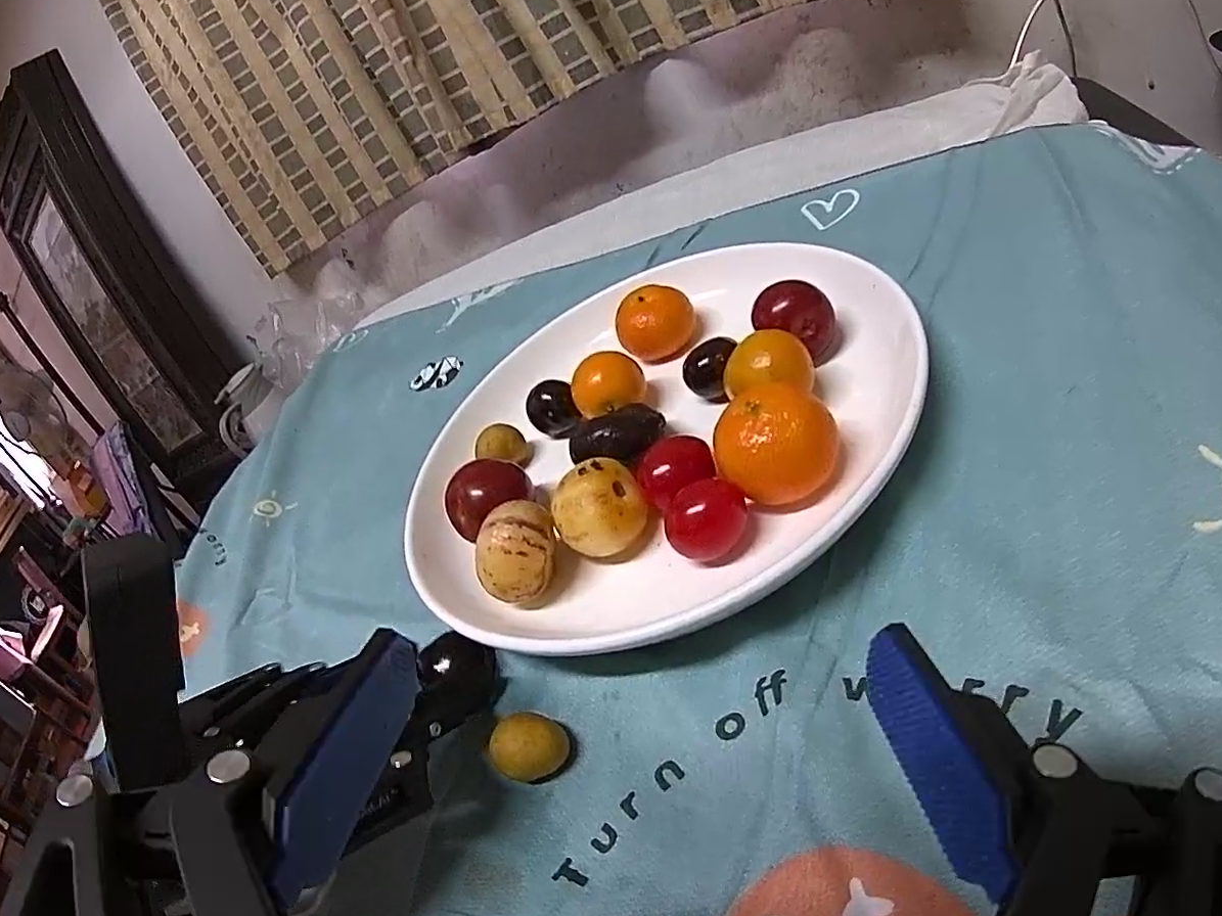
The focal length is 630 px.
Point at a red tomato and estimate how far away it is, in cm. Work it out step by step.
Location: (679, 458)
Opposite edges: (641, 489), (705, 443)
Span in pixels = sqrt((705 - 641)^2 + (489 - 443)^2) = 79 px
Real span: about 3.1 cm
Distance = focal length * real span / span in pixels = 630 * 3.1 / 79 = 24.7 cm
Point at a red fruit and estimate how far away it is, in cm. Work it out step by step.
Location: (793, 306)
Opposite edges: (760, 293), (836, 336)
Span in pixels = sqrt((836 - 760)^2 + (336 - 293)^2) = 87 px
Real span: about 4.0 cm
Distance = focal length * real span / span in pixels = 630 * 4.0 / 87 = 29.0 cm
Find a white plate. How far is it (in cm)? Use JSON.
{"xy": [650, 597], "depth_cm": 23.6}
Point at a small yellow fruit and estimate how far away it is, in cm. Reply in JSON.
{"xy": [531, 744], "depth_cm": 19.8}
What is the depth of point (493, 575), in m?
0.238
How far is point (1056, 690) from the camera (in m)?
0.136
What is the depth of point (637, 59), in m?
0.863
